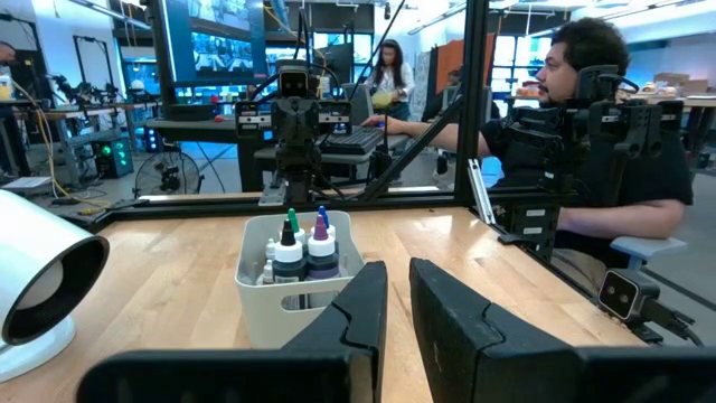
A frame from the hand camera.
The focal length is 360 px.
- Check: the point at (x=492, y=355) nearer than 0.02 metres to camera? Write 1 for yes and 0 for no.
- 0
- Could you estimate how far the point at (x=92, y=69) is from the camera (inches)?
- 168.9 inches
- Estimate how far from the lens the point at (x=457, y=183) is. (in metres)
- 0.823 metres
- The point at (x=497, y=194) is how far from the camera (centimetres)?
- 84.8 centimetres
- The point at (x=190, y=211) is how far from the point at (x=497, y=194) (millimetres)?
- 678 millimetres
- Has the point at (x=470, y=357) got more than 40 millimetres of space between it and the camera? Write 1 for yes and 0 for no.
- 1
